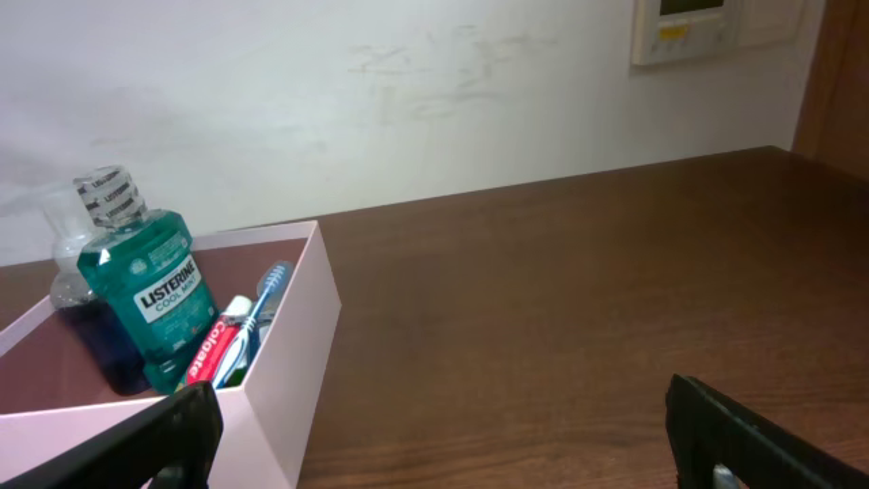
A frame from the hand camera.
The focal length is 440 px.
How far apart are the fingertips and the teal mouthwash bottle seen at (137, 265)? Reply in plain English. From the end effector fingertips to the teal mouthwash bottle seen at (137, 265) it is 28.7 centimetres.
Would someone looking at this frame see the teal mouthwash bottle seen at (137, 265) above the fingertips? Yes.
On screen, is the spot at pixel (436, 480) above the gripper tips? No.
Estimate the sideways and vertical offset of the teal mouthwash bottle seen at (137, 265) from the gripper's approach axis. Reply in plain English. To line the gripper up with the teal mouthwash bottle seen at (137, 265) in its own frame, it should move 20.2 centimetres to the left and 6.7 centimetres down.
